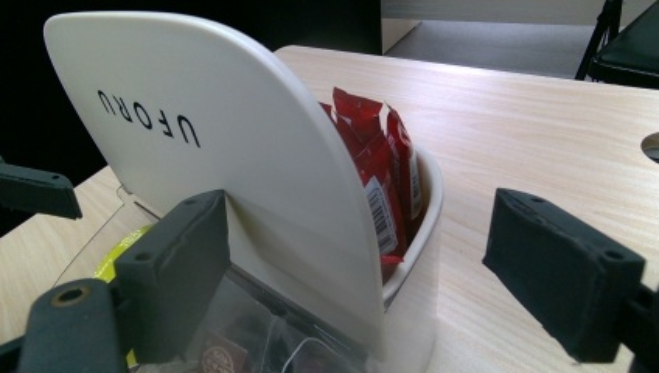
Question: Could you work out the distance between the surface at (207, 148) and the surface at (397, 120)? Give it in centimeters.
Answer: ~6.5 cm

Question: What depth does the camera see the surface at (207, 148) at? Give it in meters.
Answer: ~0.095 m

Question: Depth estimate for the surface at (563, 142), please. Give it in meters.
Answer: ~0.302 m

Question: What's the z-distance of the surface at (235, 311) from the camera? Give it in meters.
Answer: ~0.140 m

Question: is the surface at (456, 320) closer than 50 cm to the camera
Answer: yes

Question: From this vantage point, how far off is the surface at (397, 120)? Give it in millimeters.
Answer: ~121 mm

